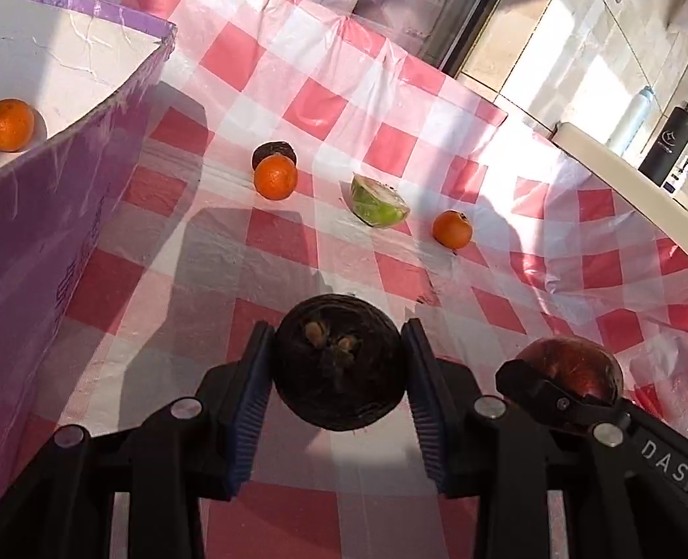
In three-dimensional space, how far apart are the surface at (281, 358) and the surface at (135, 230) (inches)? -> 6.9 in
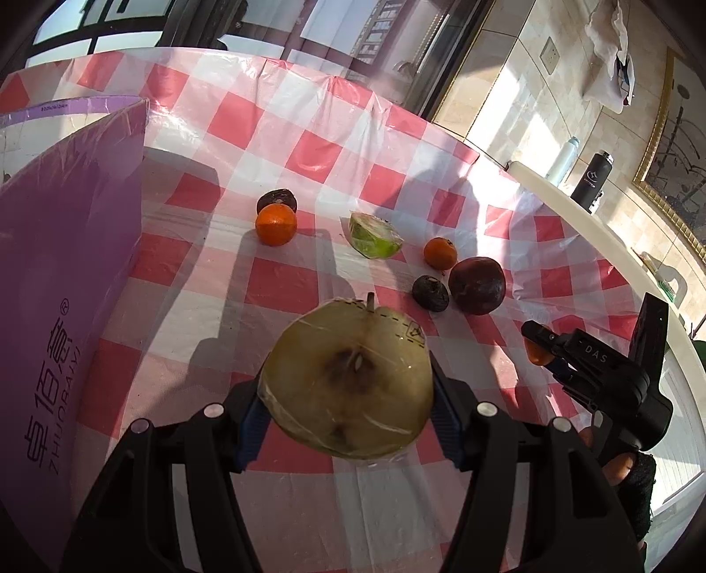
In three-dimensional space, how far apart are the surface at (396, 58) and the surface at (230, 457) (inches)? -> 27.9 in
